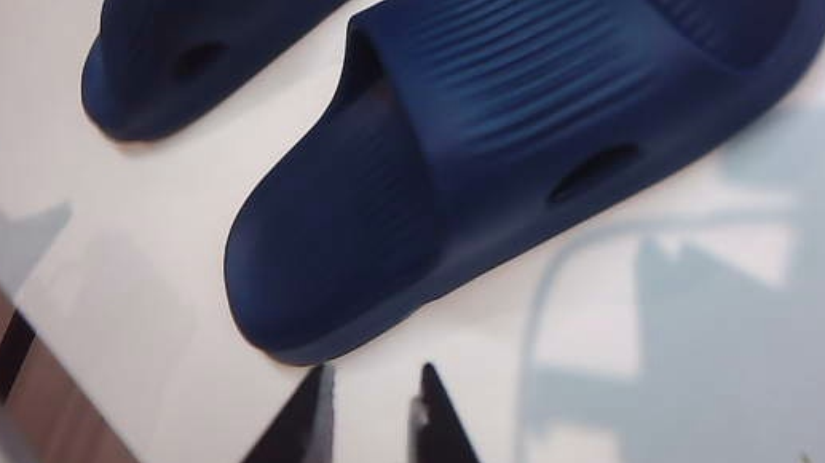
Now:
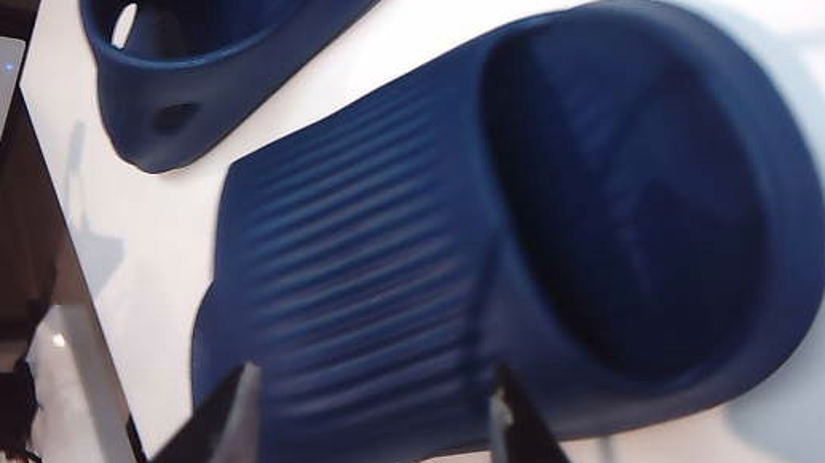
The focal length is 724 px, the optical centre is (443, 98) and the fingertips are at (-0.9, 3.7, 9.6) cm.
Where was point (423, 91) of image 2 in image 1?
out of view
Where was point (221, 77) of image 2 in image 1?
[263, 13]
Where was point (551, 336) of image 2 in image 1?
[690, 51]
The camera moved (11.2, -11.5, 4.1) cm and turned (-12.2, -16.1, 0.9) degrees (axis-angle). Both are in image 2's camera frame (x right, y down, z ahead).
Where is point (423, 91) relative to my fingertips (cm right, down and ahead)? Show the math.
Same point in image 1: out of view, so can't triangulate
Depth ≈ 19.7 cm
Right of the camera = (x − centre x) × depth ÷ focal length = (423 − 443) × 19.7 ÷ 724 = -0.5 cm
Down from the camera = (y − centre y) × depth ÷ focal length = (91 − 98) × 19.7 ÷ 724 = -0.2 cm
From the fingertips = (right, down, depth) − fingertips = (-0.5, -0.2, 19.7) − (-0.9, 3.7, 9.6) = (0.4, -3.9, 10.1) cm
Would closing now pinch that exact spot? no
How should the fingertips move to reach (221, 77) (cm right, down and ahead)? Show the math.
Same point in image 1: (263, 13)
Lens distortion: small
Corrected for the turn = (263, 13) rotated by (12.2, 16.1, -0.9) degrees = (465, -144)
Disparity in x = 465 − 221 = 244 px
Pixels from centre = 465 − 443 = 22 px
Depth = (focal length × move right − pixels from centre × move ahead) ÷ disparity = (724 × 11.2 − 22 × 4.1) ÷ 244 = (8108.8 − 90.2) ÷ 244 = 8018.6 ÷ 244 = 32.9 cm
Right of the camera = (x − centre x) × depth ÷ focal length = (221 − 443) × 32.9 ÷ 724 = -10.1 cm
Down from the camera = (y − centre y) × depth ÷ focal length = (77 − 98) × 32.9 ÷ 724 = -1.0 cm
From the fingertips = (right, down, depth) − fingertips = (-10.1, -1.0, 32.9) − (-0.9, 3.7, 9.6) = (-9.2, -4.7, 23.3) cm
Would closing now pinch that exact spot? no
